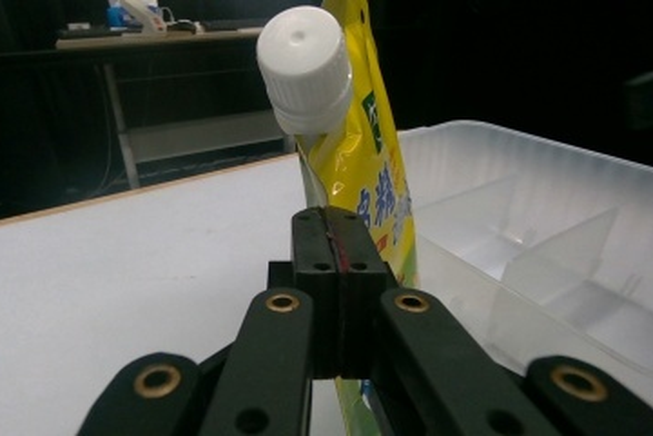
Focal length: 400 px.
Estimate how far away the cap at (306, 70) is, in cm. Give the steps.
True size ≈ 2.2 cm
Opposite edges: (265, 80), (348, 61)
Size in pixels = sqrt((348 - 265)^2 + (80 - 61)^2) = 85 px
Depth = focal length * true size / size in pixels = 400 * 2.2 / 85 = 10.4 cm
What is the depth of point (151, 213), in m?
0.414
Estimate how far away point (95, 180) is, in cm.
172.3
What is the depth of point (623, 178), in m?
0.271
